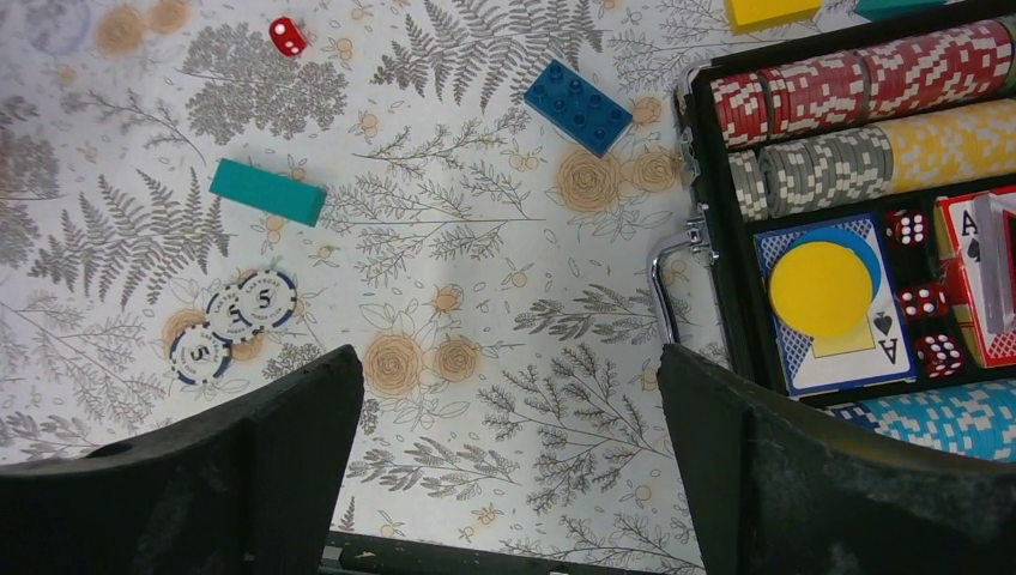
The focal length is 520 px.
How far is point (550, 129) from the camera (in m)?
0.34
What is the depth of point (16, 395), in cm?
36.5
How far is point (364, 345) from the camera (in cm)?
33.7
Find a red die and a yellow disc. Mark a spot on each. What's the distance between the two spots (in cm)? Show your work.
Red die: pixel (936, 347), depth ≈ 27.0 cm
Yellow disc: pixel (820, 280), depth ≈ 26.8 cm
Gap in the image plane ≈ 7.2 cm
Depth gap = 27.0 − 26.8 = 0.2 cm
Total distance = √(gap in the image plane² + depth gap²) = √(7.2² + 0.2²) = 7.2 cm
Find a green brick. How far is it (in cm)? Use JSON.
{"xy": [262, 191], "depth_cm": 34.4}
